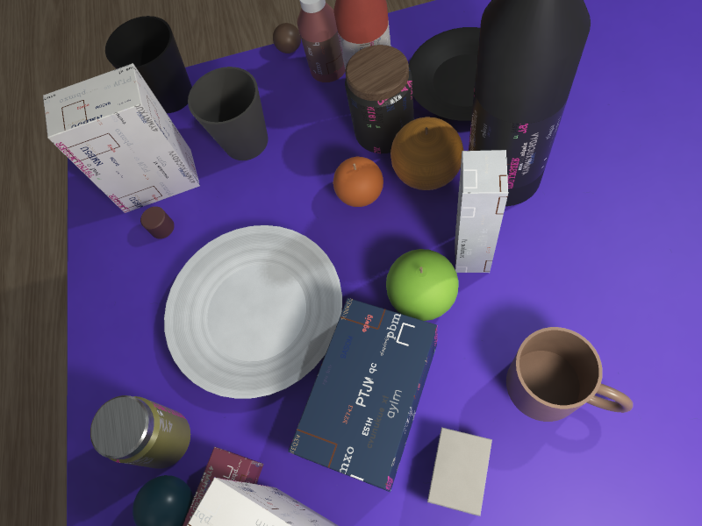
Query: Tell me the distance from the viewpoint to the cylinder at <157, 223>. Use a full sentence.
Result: From where the picture was taken, the cylinder at <157, 223> is about 26.8 in away.
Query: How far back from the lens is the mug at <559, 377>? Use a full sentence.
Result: Judging by eye, the mug at <559, 377> is 22.5 in from the camera.
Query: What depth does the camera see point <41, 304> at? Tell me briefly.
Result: The distance from the camera to point <41, 304> is 61.3 in.
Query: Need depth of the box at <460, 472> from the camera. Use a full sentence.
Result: The distance between the lens and the box at <460, 472> is 20.2 in.
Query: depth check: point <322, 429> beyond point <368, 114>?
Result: No
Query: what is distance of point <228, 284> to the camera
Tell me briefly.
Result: The depth of point <228, 284> is 26.2 in.
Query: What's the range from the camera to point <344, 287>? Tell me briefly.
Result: The camera sees point <344, 287> at a depth of 25.5 in.
